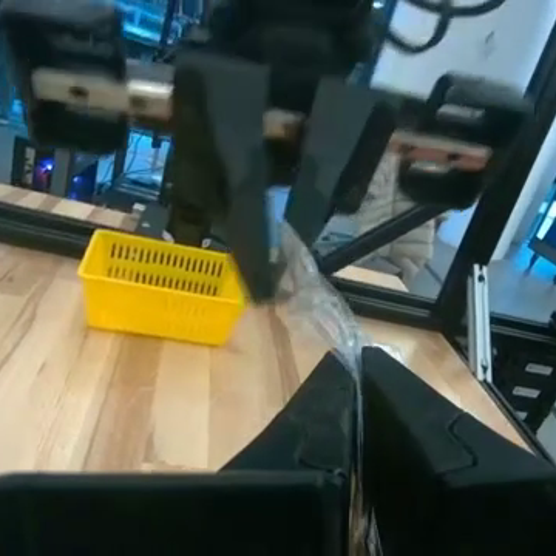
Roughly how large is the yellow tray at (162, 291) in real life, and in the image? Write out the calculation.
Physical span ≈ 14.1 cm
Edge pixels: (79, 275), (242, 302)
Apparent span = √((242 − 79)² + (302 − 275)²) = 165 px
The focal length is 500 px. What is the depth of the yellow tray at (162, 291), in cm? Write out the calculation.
Depth = focal length × physical span ÷ apparent span = 500 × 14.1 ÷ 165 = 42.7 cm
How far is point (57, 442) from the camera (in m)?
0.325
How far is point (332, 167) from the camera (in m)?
0.159
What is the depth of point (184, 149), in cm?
17.4
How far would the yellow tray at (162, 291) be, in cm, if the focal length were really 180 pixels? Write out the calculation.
Depth = focal length × physical span ÷ apparent span = 180 × 14.1 ÷ 165 = 15.4 cm
